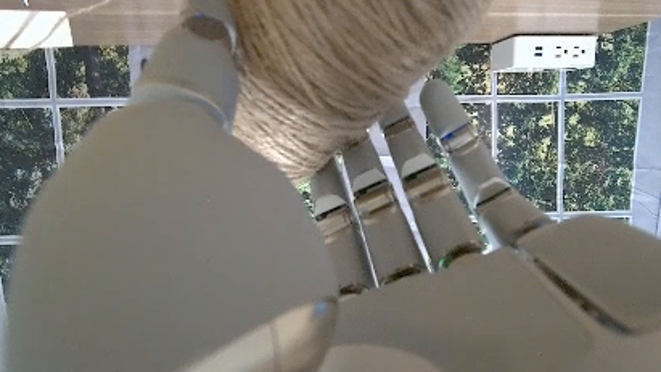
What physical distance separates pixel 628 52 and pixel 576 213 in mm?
277

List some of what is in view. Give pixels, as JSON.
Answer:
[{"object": "twine spool", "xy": [354, 16]}]

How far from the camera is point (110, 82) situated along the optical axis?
0.578 metres

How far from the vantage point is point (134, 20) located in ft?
1.447

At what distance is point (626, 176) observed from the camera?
2.142 ft

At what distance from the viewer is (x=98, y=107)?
581 mm

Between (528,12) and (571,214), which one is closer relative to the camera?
(528,12)

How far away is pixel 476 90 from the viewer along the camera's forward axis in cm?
63.6

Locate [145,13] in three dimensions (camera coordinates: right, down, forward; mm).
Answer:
(-210, -181, 416)

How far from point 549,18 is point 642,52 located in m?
0.299

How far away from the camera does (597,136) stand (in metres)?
0.648

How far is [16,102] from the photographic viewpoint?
1.890 ft

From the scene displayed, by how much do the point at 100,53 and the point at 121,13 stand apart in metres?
0.200

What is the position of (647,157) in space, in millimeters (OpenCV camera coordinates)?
(588, -49, 644)

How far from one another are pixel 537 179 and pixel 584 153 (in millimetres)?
97

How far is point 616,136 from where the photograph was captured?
64.5 cm
